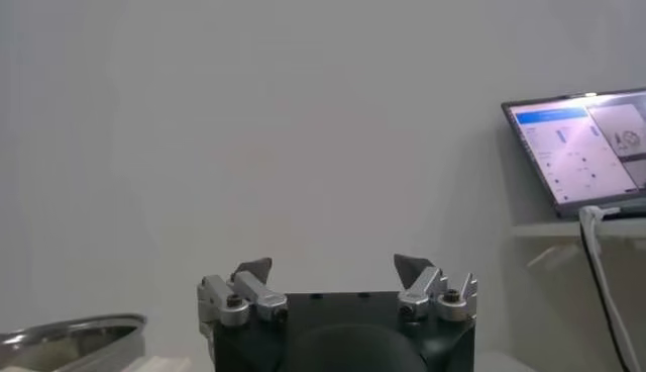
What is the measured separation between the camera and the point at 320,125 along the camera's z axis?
64.3cm

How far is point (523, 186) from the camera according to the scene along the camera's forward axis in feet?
2.211

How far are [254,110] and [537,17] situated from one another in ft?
2.150

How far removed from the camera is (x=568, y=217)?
1.863ft

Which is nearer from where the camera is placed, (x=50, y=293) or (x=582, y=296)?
(x=50, y=293)

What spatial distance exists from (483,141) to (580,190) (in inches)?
7.46

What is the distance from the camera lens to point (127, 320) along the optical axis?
340mm

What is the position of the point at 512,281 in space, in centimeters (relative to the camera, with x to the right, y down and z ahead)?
(36.6, 17.5, 64.5)

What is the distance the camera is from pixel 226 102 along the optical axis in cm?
62.8

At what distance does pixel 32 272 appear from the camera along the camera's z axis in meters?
0.574

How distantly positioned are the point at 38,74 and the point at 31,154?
14.6cm

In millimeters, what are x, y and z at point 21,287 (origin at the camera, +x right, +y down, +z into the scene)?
(-526, 165, 570)

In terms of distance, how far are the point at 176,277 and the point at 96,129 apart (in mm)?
306

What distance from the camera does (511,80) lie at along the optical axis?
2.307 feet

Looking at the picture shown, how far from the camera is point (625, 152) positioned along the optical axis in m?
0.640

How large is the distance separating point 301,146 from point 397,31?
31.3 centimetres

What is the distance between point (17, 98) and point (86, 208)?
0.233 m

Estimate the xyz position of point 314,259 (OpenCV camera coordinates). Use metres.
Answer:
(-0.020, 0.124, 0.616)

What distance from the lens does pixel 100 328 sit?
1.190 ft

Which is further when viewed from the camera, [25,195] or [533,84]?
[533,84]

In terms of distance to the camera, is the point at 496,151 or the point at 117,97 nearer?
the point at 117,97
